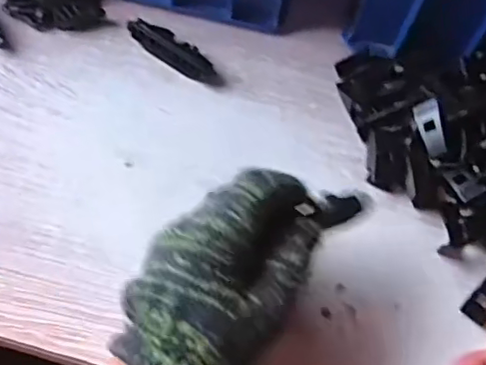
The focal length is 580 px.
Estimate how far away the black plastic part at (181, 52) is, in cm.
45.6
